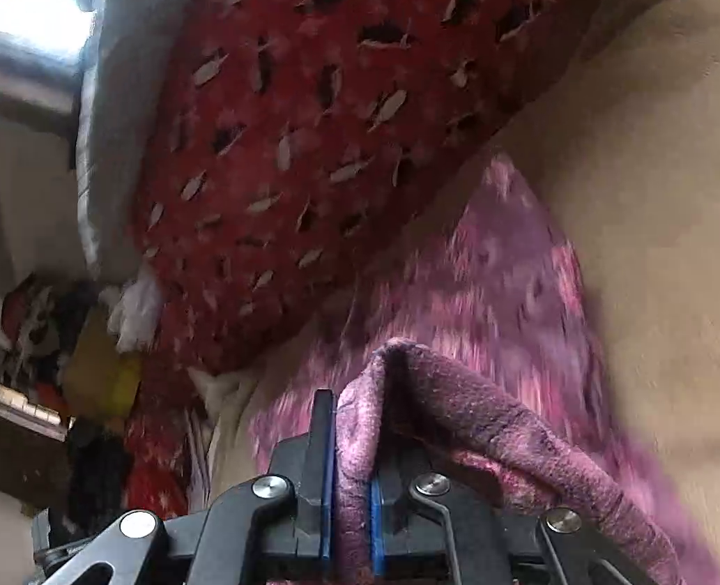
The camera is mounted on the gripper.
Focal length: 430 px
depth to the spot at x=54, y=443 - 2578 mm
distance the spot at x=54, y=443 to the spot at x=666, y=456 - 3693 mm
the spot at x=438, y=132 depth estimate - 357 mm
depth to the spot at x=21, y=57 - 535 mm
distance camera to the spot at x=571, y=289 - 176 mm
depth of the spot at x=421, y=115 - 345 mm
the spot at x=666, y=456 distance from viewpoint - 123 mm
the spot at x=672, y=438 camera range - 124 mm
